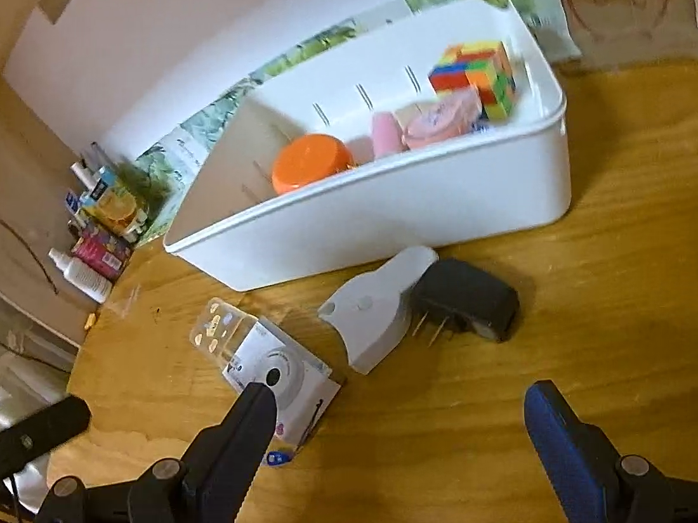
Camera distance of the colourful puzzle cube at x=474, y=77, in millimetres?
281 mm
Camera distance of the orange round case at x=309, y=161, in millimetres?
328 mm
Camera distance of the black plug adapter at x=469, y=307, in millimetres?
206 mm
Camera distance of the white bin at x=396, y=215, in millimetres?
235 mm
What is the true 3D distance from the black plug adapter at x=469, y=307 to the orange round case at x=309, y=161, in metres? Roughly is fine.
0.21 m
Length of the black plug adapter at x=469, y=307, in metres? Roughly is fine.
0.06 m
